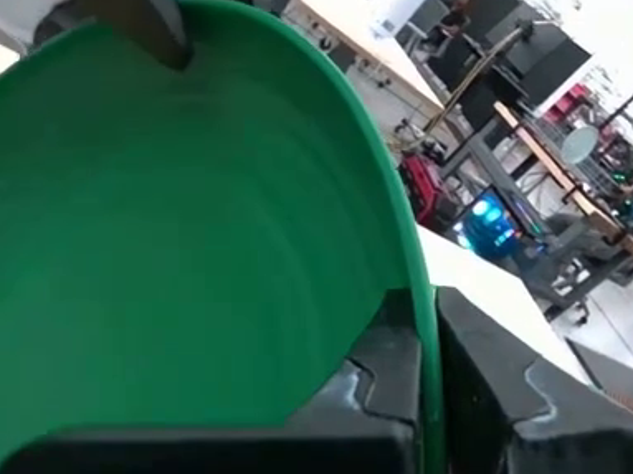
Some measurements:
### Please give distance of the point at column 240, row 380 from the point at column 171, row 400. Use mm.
24mm

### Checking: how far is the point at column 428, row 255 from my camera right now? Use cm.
117.8cm

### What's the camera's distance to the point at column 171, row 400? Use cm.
15.9cm

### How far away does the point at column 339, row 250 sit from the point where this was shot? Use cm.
13.7cm

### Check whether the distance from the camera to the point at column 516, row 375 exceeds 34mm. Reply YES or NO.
YES

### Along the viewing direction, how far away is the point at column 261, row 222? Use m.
0.155m

